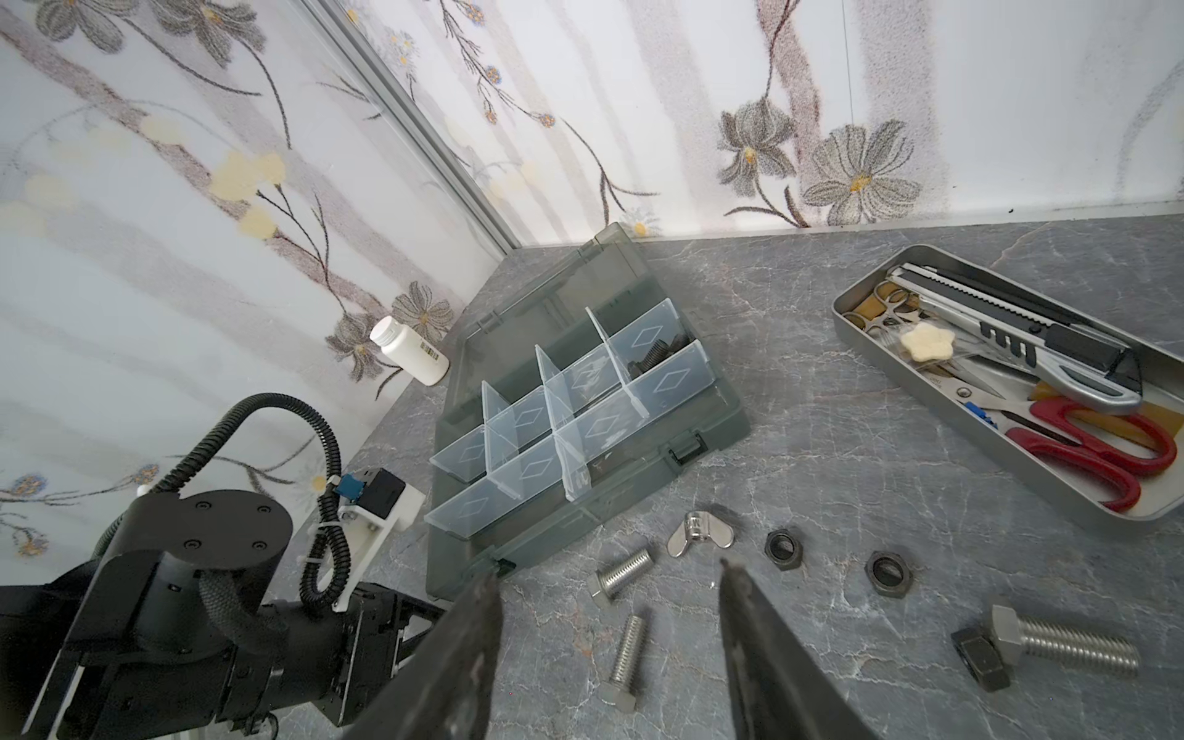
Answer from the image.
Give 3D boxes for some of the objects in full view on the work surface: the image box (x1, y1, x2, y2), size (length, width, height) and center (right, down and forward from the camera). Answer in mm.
- silver metal bolt: [600, 615, 646, 713], [48, 17, 22], [25, 179, 281] mm
- silver metal bolt: [588, 548, 653, 609], [47, 18, 23], [23, 142, 315] mm

